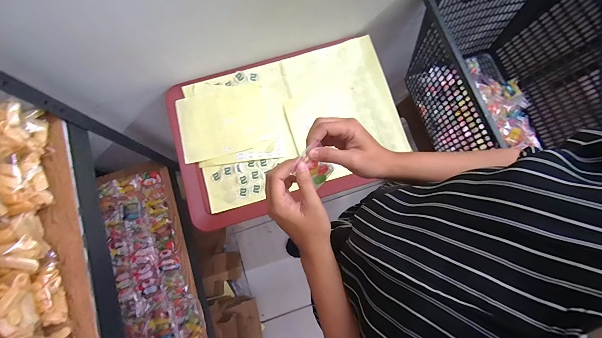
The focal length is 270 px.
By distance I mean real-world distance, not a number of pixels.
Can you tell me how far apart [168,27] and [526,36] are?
0.966 metres

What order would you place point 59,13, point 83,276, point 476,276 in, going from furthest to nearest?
1. point 59,13
2. point 83,276
3. point 476,276

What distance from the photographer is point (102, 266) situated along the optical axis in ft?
1.468

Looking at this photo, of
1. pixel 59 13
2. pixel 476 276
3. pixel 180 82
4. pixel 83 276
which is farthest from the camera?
pixel 180 82

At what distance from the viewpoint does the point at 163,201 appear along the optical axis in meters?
0.789

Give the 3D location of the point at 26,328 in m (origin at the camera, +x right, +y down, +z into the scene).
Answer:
(-0.335, 0.195, 0.329)

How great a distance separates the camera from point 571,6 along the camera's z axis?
667 mm

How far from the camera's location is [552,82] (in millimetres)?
765

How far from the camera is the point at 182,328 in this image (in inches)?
28.42

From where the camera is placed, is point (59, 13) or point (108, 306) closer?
point (108, 306)

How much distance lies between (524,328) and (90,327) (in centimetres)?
51.1

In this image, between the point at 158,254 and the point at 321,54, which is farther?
the point at 158,254

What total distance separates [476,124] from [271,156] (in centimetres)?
44.7

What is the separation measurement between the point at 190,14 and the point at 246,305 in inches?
38.16

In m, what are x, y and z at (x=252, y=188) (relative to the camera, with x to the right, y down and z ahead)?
(-0.112, 0.046, 0.628)

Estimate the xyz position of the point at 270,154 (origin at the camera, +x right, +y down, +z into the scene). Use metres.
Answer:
(-0.073, -0.033, 0.637)

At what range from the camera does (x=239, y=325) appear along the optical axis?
100.6 centimetres

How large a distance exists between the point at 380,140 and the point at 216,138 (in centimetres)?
39.1

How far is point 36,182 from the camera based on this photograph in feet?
1.340

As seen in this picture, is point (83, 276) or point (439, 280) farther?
point (83, 276)

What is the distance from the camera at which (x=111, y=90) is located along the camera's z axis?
0.654m

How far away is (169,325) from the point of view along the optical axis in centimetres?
72.2

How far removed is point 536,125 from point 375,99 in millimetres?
563
